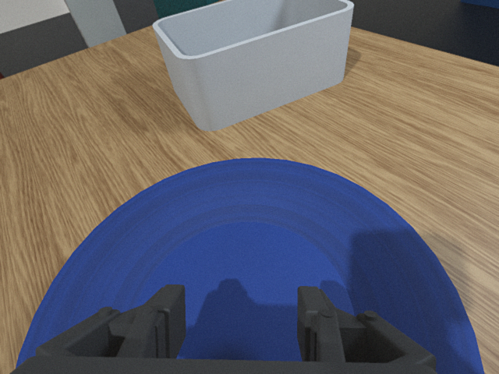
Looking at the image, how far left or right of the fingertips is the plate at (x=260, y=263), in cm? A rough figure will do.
right by 1
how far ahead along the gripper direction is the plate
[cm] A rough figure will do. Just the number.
6
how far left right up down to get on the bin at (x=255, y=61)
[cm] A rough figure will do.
right by 0; up by 16
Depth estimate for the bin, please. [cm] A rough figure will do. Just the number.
26
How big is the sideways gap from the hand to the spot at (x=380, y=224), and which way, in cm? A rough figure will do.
right by 8
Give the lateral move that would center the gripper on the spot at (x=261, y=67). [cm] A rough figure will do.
right by 1
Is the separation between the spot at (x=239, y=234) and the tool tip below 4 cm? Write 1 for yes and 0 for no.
0
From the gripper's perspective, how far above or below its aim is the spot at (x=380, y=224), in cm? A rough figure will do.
up by 3
